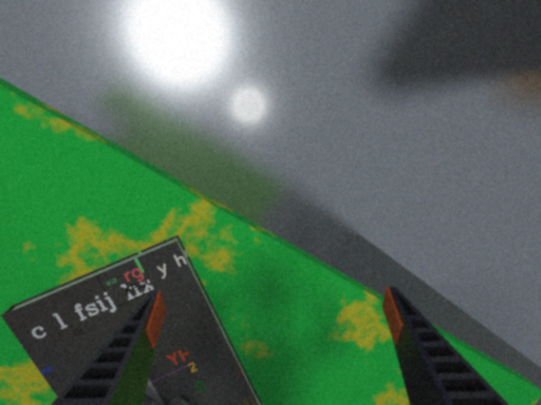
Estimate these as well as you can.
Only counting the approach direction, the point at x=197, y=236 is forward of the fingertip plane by 13.9 cm.
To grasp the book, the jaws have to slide left.
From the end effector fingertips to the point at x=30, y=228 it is 23.3 cm.
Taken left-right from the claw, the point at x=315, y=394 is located 4.4 cm to the right.
